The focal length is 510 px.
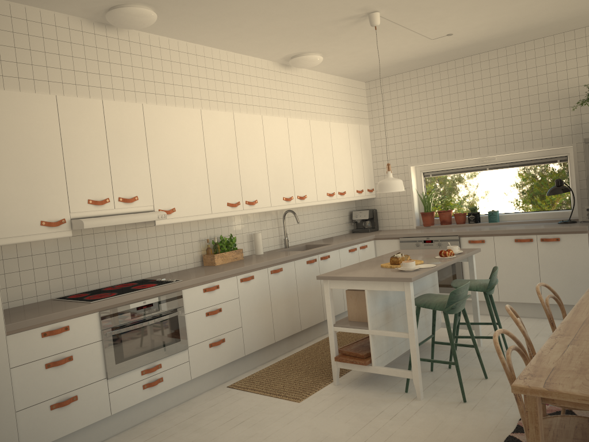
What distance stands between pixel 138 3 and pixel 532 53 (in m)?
4.15

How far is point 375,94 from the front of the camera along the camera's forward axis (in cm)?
667

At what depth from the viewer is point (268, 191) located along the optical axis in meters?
5.09

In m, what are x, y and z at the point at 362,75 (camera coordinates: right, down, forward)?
(0.84, -1.76, 6.33)

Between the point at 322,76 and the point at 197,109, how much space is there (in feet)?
6.82

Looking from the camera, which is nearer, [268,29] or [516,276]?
[268,29]

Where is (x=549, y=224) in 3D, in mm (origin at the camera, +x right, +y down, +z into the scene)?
(2651, 78, 5313)

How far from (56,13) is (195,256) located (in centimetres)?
227

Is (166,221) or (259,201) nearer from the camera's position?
(166,221)

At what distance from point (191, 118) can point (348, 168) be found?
2.49m

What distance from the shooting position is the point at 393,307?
4027 millimetres

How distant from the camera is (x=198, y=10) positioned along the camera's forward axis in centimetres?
370

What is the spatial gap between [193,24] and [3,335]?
8.45 feet

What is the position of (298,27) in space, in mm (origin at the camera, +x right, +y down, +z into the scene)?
(36, -1597, 4290)

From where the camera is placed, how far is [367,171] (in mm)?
6645

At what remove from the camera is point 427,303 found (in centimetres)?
361

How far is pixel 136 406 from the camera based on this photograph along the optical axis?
3.59 meters

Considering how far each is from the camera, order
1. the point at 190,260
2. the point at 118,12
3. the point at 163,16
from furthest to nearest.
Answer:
1. the point at 190,260
2. the point at 163,16
3. the point at 118,12

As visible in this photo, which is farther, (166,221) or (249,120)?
(249,120)

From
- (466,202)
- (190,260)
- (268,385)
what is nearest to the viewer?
(268,385)

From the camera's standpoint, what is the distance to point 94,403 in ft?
10.8

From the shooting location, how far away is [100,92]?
3.71 meters

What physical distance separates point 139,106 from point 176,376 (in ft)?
6.81
